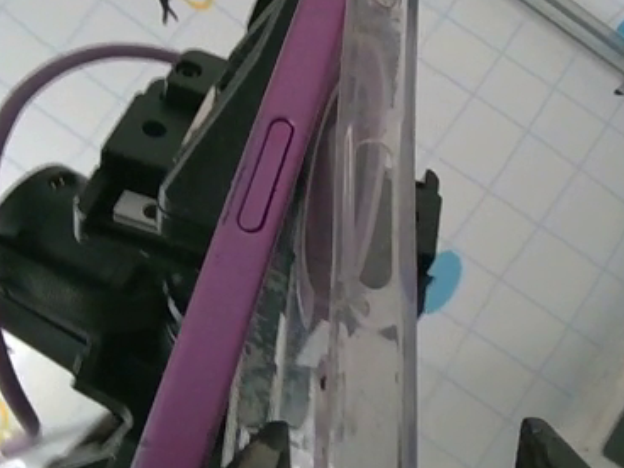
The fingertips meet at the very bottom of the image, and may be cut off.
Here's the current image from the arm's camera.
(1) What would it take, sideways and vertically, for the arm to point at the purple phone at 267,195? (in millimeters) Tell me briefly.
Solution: Move 19mm left and 35mm up.
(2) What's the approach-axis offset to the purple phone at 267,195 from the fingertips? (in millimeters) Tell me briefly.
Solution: Close to 13mm.
